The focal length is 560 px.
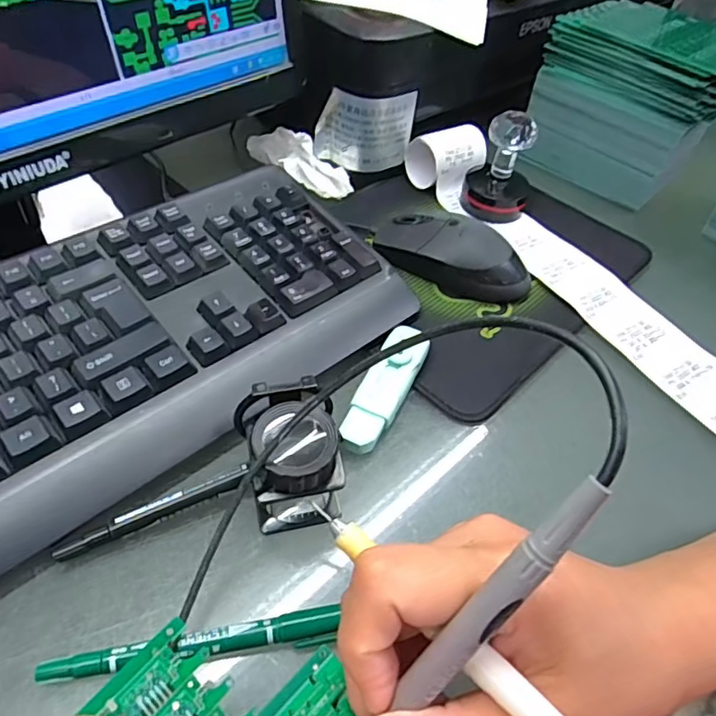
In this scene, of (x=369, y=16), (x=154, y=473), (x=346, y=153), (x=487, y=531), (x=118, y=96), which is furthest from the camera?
(x=346, y=153)

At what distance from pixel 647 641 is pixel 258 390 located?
17.5cm

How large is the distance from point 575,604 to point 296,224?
282 millimetres

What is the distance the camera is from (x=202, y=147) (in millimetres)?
538

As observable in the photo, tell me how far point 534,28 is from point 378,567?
19.09 inches

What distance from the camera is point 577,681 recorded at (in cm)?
15.8

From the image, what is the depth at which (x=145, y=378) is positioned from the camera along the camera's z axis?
0.285 m

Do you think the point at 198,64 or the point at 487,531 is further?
the point at 198,64

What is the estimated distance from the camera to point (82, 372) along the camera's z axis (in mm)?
281

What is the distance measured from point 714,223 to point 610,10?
0.201m

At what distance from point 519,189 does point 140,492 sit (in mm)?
369

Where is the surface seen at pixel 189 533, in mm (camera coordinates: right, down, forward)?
(-80, 83, 264)

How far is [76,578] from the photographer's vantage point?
248mm

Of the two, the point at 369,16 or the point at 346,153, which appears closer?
the point at 369,16

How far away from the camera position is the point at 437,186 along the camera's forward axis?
1.519ft

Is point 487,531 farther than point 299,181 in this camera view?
No

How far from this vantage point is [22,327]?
11.39 inches

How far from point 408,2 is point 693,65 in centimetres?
20.9

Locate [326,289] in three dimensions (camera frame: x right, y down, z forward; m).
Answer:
(-0.020, -0.042, 0.344)

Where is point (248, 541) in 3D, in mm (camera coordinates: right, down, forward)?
(-52, 87, 266)

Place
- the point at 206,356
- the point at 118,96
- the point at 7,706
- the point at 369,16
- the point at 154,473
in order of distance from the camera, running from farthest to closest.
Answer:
1. the point at 369,16
2. the point at 118,96
3. the point at 206,356
4. the point at 154,473
5. the point at 7,706

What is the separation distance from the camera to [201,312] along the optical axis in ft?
1.056

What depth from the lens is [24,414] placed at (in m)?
0.263
